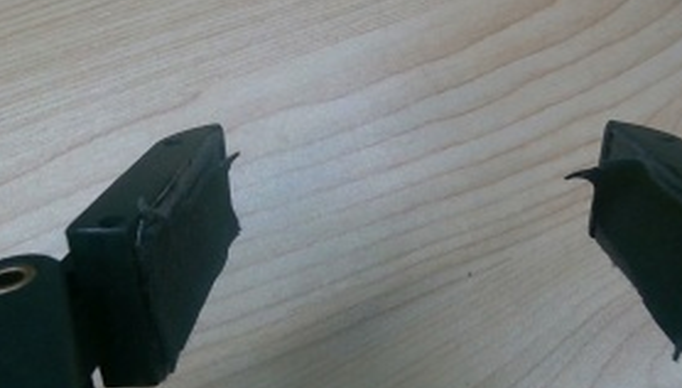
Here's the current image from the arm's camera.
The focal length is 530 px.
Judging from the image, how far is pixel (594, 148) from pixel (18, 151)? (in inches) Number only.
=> 7.0
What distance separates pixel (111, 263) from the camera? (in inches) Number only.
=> 2.9
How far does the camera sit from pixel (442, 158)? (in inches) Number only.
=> 6.4
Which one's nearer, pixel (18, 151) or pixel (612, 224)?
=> pixel (612, 224)
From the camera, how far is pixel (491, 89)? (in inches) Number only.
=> 6.7
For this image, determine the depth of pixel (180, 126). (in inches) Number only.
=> 6.6
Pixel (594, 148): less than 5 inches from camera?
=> nope
